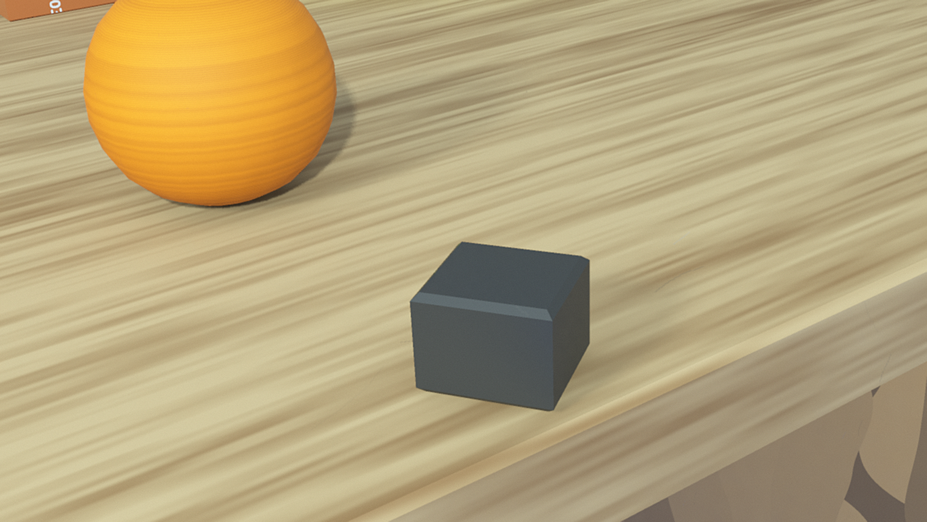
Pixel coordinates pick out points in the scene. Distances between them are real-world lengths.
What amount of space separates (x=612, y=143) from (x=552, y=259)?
4.90 inches

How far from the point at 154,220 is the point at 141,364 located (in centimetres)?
7.6

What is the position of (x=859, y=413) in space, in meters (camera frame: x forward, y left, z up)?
(0.828, -0.273, -0.105)

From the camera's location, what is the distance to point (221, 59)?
11.38 inches

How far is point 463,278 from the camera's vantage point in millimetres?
231

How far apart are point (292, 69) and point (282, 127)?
15mm

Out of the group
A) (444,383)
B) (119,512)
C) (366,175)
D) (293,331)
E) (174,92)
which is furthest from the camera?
(366,175)

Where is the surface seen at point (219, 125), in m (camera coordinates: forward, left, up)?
(0.292, 0.059, 0.033)

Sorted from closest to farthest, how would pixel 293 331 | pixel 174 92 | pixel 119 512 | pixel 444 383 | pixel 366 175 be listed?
1. pixel 119 512
2. pixel 444 383
3. pixel 293 331
4. pixel 174 92
5. pixel 366 175

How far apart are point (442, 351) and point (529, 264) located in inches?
0.96

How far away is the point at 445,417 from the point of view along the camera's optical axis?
0.23 meters

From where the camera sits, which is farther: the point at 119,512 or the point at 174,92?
the point at 174,92

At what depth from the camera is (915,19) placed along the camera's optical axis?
457 mm

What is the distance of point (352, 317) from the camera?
10.45 inches

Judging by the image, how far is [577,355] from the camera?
0.24m

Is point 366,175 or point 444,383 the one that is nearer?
point 444,383

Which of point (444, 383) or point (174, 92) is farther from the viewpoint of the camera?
point (174, 92)

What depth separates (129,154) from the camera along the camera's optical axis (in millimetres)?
300

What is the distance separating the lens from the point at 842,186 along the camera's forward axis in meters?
0.32

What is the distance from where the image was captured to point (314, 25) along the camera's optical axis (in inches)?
12.37

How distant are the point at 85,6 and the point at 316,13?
10.8 centimetres

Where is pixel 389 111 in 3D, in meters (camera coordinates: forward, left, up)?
(0.389, 0.024, 0.048)

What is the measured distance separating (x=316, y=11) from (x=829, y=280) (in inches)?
11.83
